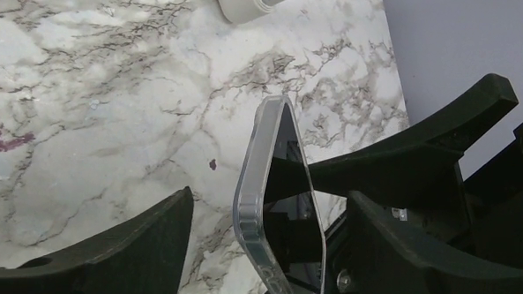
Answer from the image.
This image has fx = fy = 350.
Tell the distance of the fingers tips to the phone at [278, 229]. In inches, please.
0.6 in.

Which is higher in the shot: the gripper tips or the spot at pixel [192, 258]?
The gripper tips.

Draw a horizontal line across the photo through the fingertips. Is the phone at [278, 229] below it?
Yes.

